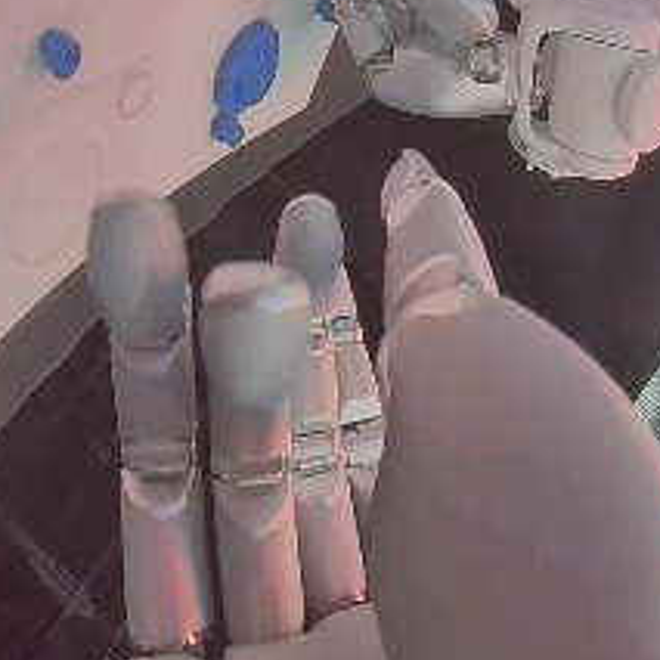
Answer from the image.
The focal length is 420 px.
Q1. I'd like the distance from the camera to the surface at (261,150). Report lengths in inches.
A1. 16.7in.

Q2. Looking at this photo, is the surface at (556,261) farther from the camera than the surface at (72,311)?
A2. Yes.

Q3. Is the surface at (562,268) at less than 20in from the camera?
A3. No.

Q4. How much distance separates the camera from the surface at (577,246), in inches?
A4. 38.8in.

